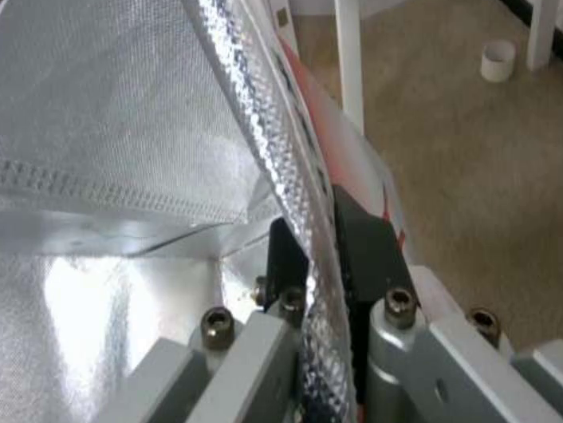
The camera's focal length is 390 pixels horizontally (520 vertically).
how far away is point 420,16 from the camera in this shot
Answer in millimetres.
~1259 mm.
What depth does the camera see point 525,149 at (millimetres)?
~906 mm.
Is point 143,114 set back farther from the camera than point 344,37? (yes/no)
No.
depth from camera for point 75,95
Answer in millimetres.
~143 mm.
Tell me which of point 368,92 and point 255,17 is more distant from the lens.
Point 368,92.
